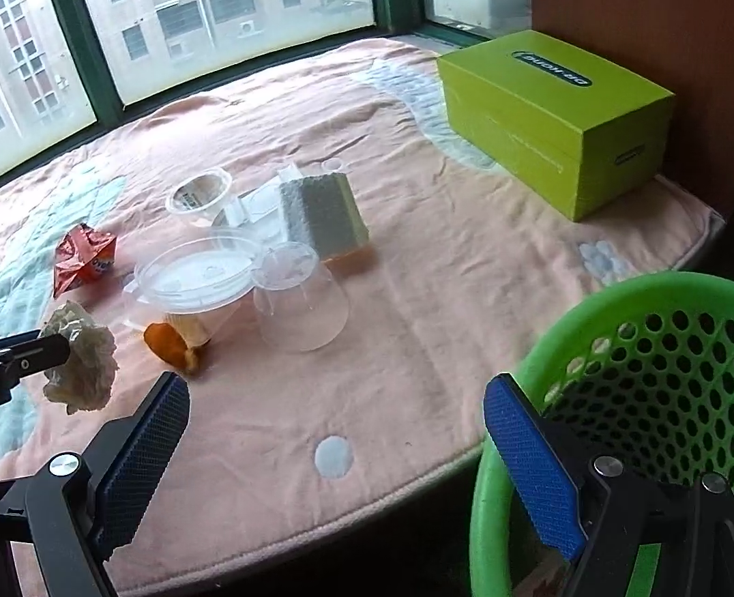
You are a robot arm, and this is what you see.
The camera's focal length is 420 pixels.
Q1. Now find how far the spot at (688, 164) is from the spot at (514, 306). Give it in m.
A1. 0.262 m

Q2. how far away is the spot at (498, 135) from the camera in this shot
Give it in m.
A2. 0.359 m

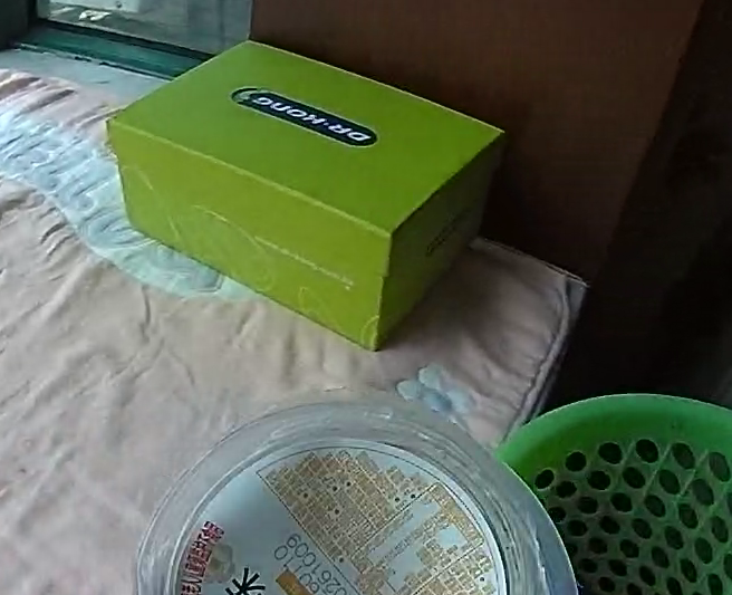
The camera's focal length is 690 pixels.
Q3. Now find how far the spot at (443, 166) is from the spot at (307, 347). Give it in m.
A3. 0.127 m

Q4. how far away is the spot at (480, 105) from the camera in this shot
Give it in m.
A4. 0.448 m

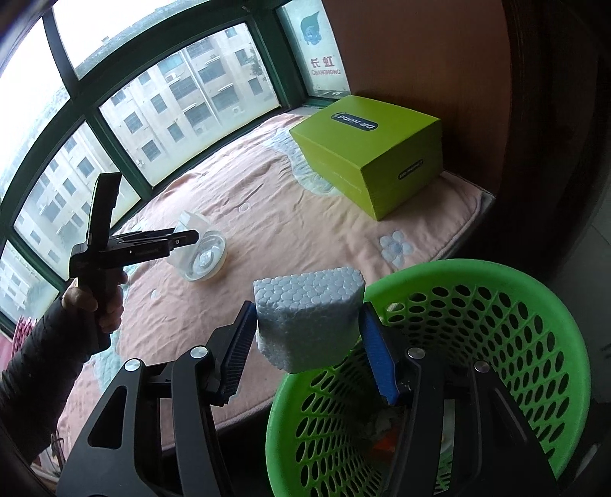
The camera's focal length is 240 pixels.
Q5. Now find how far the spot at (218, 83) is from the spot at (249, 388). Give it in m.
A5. 0.839 m

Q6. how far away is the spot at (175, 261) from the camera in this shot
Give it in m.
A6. 0.321 m

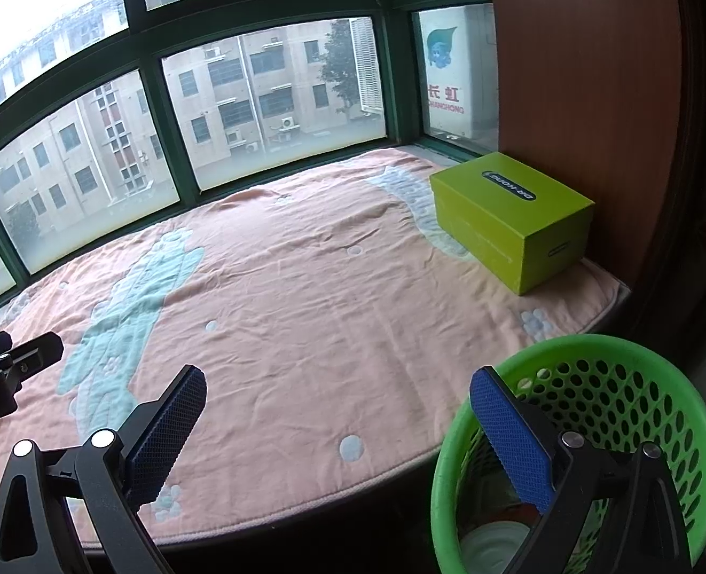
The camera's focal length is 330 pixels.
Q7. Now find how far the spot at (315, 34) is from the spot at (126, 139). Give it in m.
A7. 0.546 m

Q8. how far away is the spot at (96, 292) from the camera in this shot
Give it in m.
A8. 0.515 m

